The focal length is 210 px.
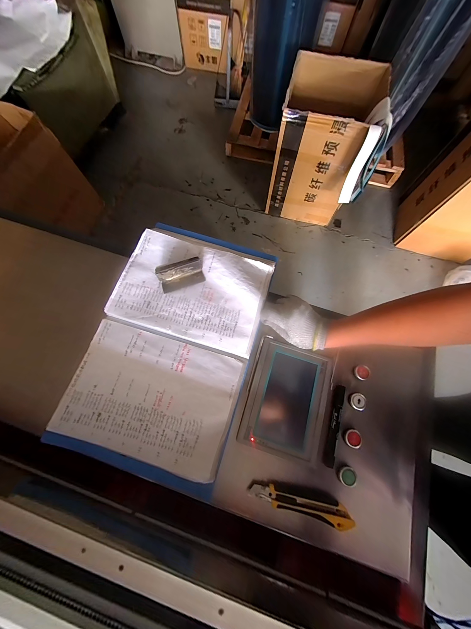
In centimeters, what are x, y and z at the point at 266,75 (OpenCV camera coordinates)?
(16.7, -126.8, 114.2)

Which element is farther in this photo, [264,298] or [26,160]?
[26,160]

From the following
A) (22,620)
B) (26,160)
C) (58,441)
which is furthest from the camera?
(26,160)

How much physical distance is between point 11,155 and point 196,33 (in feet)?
5.103

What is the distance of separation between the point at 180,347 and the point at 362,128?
1.109 metres

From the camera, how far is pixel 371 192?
1462mm

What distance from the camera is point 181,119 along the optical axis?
1.575m

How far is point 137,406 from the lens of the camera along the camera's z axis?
0.386 metres

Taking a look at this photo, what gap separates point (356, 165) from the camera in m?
0.984

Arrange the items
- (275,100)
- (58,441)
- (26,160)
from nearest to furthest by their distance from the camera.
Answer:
(58,441), (26,160), (275,100)

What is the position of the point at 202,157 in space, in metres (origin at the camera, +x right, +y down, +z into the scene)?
(-0.226, -1.064, 1.459)

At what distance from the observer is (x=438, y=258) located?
1.301 metres

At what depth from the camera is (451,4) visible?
0.843 metres

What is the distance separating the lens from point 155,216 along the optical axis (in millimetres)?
1286

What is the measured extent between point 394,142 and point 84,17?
6.028ft

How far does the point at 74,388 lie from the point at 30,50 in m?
1.718

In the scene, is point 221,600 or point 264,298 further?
point 264,298

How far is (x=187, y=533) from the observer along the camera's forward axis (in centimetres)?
31.0

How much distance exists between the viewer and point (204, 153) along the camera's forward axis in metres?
1.475

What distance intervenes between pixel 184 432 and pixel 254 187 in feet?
4.926

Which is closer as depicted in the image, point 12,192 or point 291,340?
point 291,340

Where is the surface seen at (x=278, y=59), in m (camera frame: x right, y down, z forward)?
(0.217, -1.291, 1.089)

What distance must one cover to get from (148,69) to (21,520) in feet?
8.339
